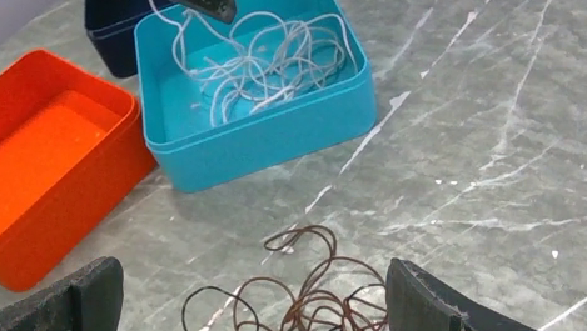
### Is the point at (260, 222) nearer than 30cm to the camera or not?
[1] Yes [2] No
[2]

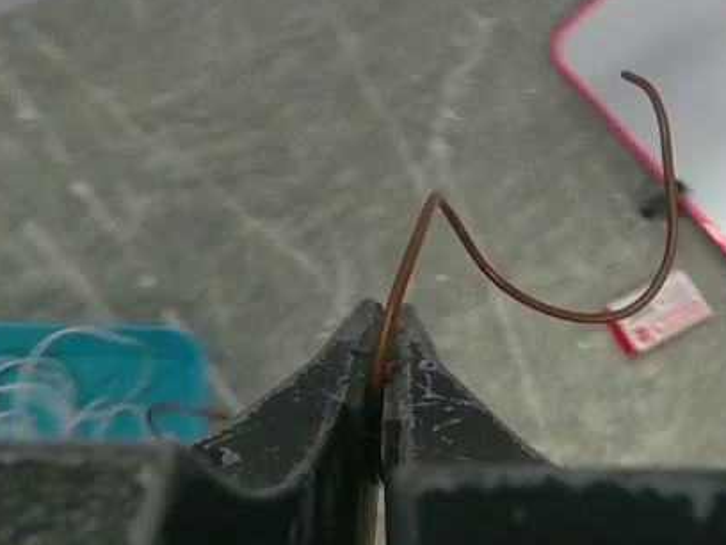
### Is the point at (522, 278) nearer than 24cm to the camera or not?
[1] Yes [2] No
[2]

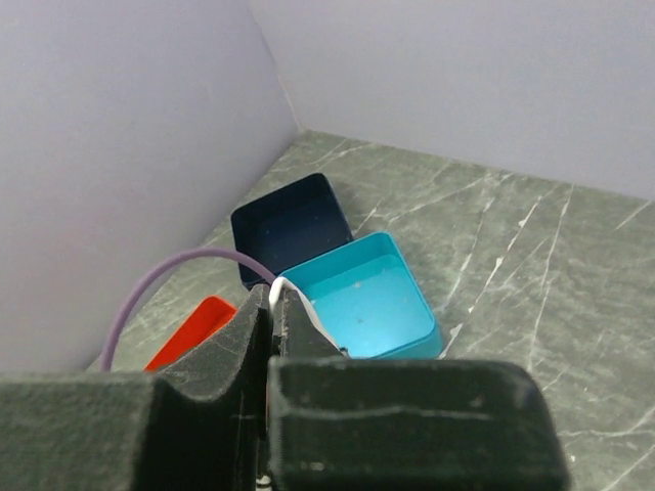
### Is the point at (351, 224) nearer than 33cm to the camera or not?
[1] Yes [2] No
[2]

